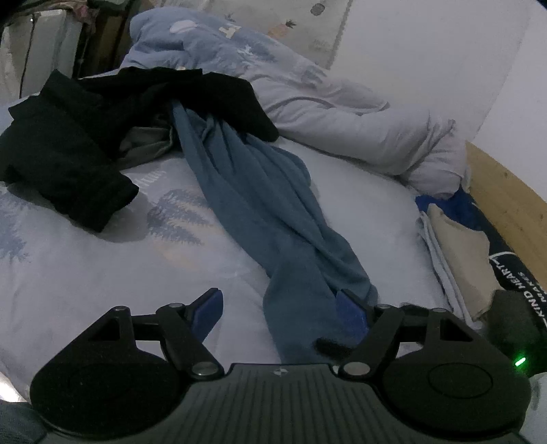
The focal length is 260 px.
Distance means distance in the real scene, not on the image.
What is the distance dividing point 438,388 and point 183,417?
0.190ft

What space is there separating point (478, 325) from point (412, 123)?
67.3 cm

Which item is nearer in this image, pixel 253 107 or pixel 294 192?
pixel 294 192

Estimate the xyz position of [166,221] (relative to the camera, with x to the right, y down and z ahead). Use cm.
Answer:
(-13.3, -1.4, 27.2)

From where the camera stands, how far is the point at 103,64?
792mm

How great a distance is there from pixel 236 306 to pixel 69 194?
0.643 feet

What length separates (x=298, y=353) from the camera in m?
0.204

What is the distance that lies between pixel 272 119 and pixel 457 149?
0.703 m

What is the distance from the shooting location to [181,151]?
394mm

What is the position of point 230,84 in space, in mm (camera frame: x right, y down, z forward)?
(-116, -337, 500)

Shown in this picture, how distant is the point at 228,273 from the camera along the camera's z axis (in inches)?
10.10

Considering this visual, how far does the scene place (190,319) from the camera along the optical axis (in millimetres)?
98

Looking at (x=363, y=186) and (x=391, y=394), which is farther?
(x=363, y=186)

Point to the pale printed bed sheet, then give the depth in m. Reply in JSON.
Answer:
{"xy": [85, 259], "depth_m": 0.189}

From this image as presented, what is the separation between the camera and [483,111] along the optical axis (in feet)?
3.425

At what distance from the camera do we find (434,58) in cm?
92.7

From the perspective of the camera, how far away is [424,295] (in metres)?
0.395

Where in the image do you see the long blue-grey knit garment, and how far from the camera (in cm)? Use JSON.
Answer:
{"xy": [259, 204], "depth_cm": 35.1}
